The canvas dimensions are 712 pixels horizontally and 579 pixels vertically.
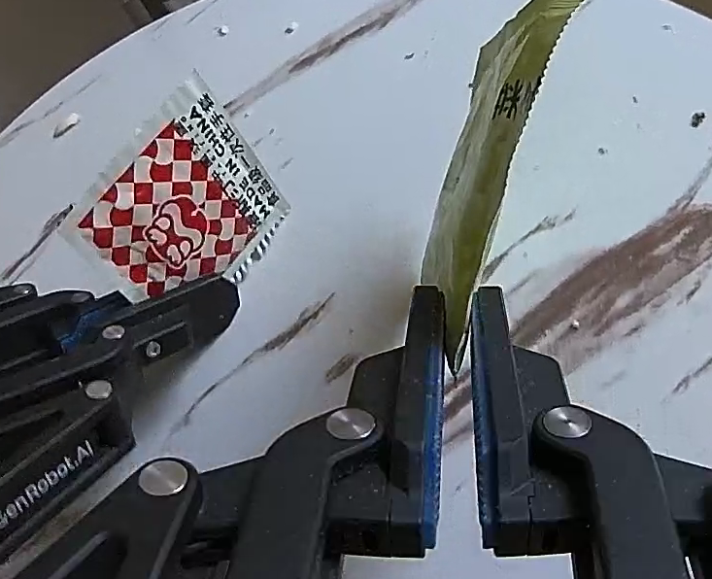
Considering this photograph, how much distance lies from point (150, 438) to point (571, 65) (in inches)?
8.35

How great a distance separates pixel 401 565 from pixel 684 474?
0.340 feet

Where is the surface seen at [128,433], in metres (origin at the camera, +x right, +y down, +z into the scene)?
(-0.057, 0.038, 0.139)

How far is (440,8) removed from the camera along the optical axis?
25.1 cm

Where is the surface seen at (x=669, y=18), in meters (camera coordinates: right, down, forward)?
(0.127, -0.106, 0.200)

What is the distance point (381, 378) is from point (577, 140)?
13.4cm

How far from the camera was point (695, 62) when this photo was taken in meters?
0.187

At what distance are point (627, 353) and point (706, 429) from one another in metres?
0.032

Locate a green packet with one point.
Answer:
[490, 152]

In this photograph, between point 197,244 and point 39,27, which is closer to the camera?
point 197,244

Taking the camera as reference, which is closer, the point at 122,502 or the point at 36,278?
the point at 122,502

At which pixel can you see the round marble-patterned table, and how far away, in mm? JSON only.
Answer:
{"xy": [650, 357], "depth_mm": 154}

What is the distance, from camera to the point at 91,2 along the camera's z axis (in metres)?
0.991

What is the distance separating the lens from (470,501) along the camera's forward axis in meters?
0.157

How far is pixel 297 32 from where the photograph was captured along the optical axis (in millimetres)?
279

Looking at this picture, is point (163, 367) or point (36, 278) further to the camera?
point (36, 278)

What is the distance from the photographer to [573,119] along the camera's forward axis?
0.197 metres

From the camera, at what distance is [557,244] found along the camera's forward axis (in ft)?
0.590

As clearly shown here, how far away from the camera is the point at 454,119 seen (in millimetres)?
218
